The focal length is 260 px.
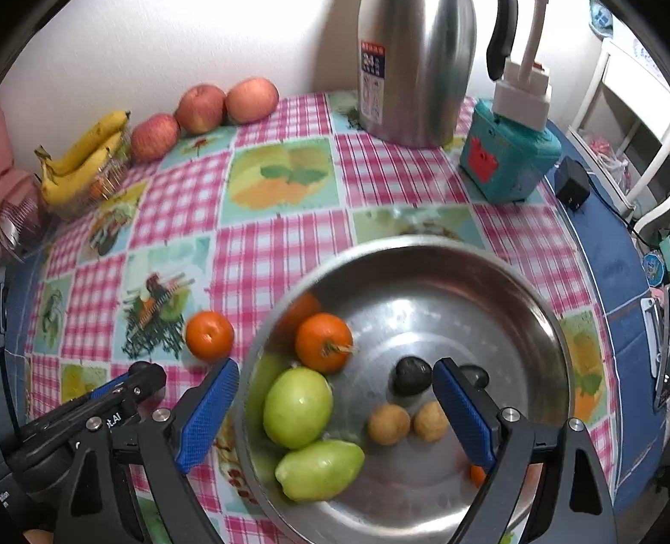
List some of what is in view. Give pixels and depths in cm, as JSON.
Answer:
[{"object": "steel bowl", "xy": [528, 303], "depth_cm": 15.3}]

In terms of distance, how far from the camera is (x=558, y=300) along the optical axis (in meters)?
0.18

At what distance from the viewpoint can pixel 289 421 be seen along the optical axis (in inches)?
4.91

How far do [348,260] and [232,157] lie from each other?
0.687 feet

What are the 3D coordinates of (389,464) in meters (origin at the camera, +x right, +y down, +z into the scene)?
(0.037, 0.126, 0.138)

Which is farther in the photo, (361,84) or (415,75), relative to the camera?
(361,84)

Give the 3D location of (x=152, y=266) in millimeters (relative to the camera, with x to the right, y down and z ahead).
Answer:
(-181, -8, 217)

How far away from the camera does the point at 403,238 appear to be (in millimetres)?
173

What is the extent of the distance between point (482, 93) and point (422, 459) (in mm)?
523

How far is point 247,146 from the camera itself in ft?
0.92

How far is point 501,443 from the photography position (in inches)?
2.16

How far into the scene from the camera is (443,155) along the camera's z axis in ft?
0.86

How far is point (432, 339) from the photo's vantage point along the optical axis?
0.17 meters

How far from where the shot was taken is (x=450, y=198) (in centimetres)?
23.1

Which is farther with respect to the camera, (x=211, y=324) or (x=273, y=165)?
(x=273, y=165)

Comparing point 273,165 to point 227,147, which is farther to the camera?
point 227,147

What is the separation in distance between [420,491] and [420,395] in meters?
0.07

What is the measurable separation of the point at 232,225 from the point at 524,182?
28.2 cm
